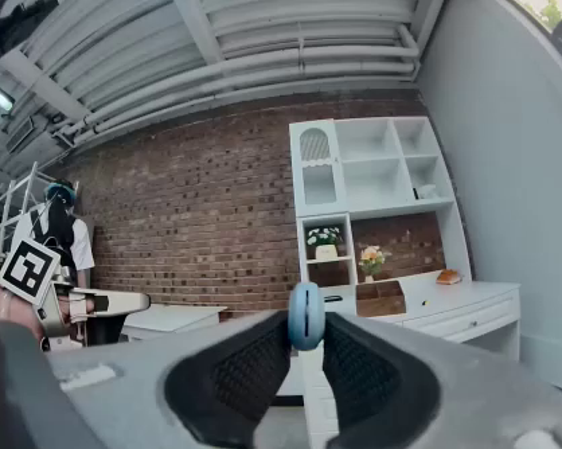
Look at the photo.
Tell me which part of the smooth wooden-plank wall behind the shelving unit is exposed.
The wall behind the shelving unit is brick, not wooden planks.

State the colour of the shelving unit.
White

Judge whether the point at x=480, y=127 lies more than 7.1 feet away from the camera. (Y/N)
N

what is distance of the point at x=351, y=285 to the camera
It's about 3.8 feet away.

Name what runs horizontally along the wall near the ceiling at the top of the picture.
They are white-painted pipes.

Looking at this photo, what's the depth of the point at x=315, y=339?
0.3 feet.

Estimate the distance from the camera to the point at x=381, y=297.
2.3 feet, roughly.

